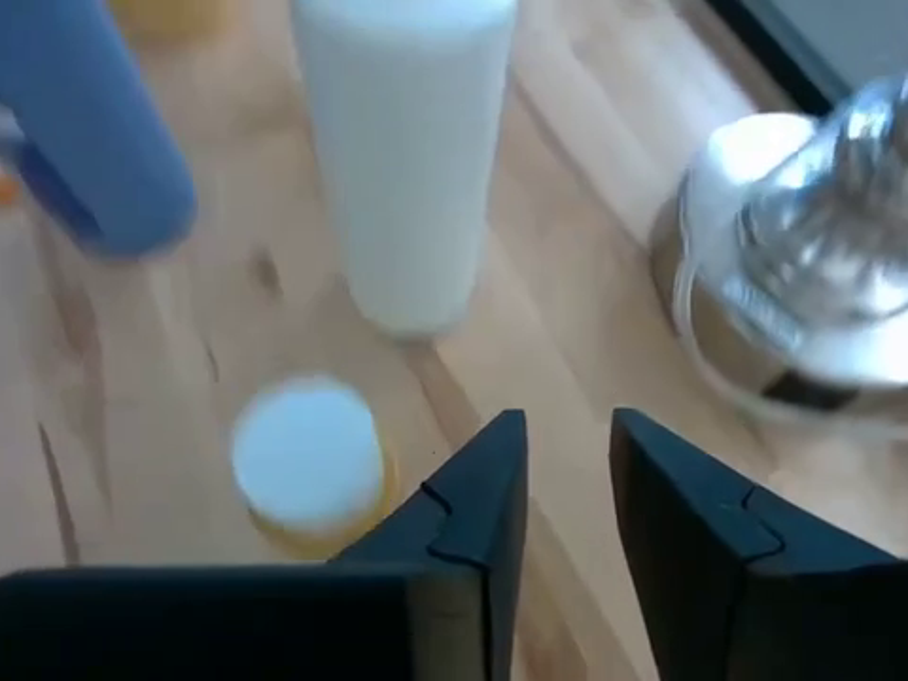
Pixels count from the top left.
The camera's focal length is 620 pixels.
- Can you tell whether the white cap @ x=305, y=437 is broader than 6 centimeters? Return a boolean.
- False
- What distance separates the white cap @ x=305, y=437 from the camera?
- ~4.5 inches.
